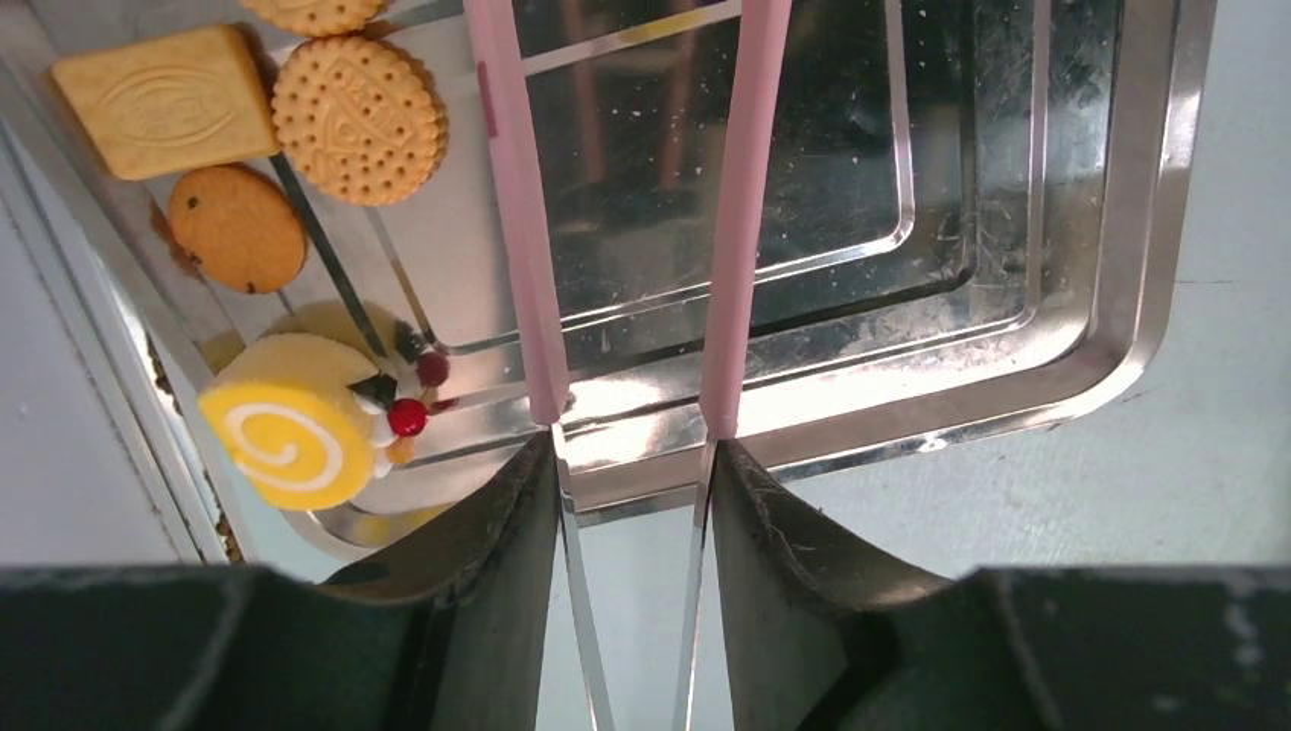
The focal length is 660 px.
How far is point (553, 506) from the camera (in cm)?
11.9
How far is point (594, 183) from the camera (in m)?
0.218
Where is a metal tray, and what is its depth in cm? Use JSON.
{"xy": [979, 189], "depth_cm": 22.2}
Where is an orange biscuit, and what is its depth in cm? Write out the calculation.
Position in the image: (361, 121)
Opposite edges: (309, 180), (404, 61)
Size in the image = sqrt((404 - 309)^2 + (180 - 61)^2) = 152 px
Real size ≈ 4.7 cm
Distance = focal length * real size / size in the image = 660 * 4.7 / 152 = 20.4 cm
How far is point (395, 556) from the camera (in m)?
0.078
